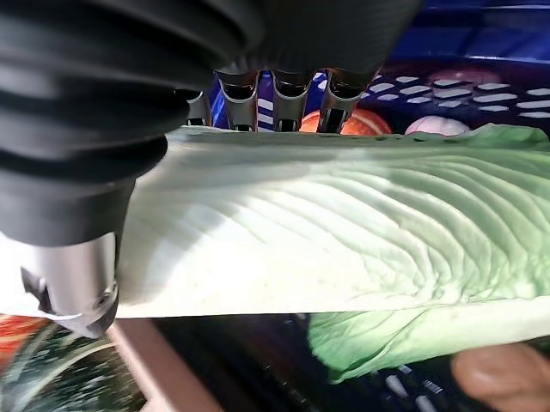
Measured in 3D, the distance from the spot at x=349, y=21 to the spot at x=230, y=173 is 2.1 in.
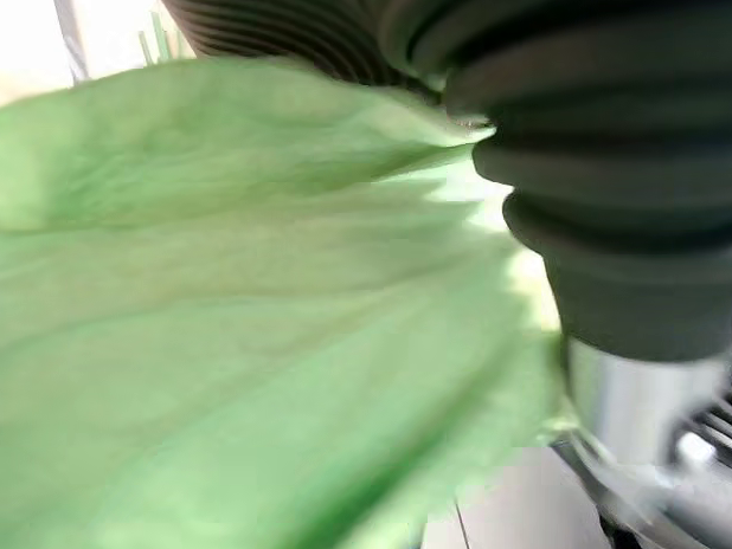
Measured in 3D, the distance from the spot at x=579, y=389 to the spot at x=553, y=272 is 1.6 in.
